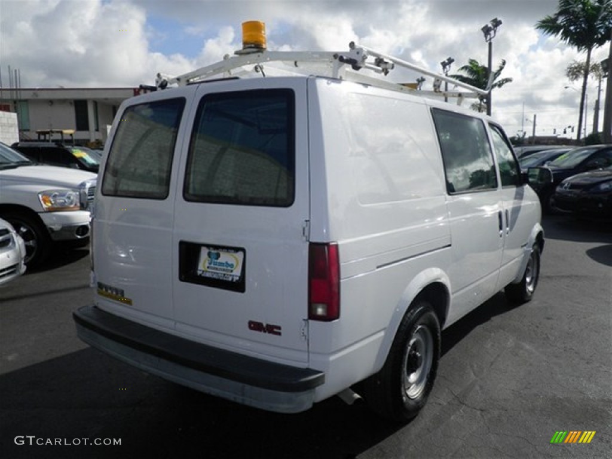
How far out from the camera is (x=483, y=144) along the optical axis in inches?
165

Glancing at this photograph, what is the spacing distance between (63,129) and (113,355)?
36643mm

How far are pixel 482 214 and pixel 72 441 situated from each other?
3219 mm

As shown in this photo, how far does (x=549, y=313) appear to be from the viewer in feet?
17.4

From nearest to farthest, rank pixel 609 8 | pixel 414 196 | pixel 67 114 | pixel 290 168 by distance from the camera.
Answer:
1. pixel 290 168
2. pixel 414 196
3. pixel 609 8
4. pixel 67 114

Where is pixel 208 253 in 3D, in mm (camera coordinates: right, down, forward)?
(-530, 132, 2723)

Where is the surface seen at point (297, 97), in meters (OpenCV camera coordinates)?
(-0.04, -0.67, 2.52)

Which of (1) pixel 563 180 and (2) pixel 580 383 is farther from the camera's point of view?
(1) pixel 563 180

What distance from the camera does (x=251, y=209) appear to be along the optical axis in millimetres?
2572

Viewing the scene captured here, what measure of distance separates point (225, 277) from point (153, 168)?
905 millimetres

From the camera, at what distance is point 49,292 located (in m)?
5.86

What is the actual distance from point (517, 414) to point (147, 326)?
8.08ft

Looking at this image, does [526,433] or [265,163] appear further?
[526,433]

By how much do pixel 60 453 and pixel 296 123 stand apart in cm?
229

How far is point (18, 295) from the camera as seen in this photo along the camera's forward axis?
577 cm

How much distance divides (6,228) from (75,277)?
49.2 inches

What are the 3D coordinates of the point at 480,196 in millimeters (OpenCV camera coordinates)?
(1372, -256, 3918)

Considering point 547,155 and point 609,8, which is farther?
point 609,8

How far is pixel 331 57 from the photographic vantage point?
9.53ft

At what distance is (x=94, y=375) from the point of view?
3.80 metres

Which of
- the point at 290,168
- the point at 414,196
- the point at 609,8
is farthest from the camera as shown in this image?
the point at 609,8

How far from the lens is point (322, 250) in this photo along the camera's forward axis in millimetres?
2387

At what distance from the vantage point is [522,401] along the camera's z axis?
3467 millimetres
